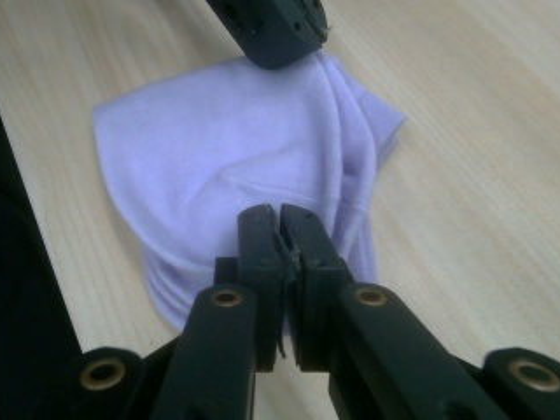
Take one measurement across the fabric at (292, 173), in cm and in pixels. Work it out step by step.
Actual size: about 9.7 cm
Edge pixels: (121, 216), (393, 148)
Size in pixels = sqrt((393 - 121)^2 + (216 - 148)^2) = 280 px
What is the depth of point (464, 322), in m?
0.116
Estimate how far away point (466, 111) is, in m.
0.141
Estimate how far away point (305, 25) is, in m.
0.120
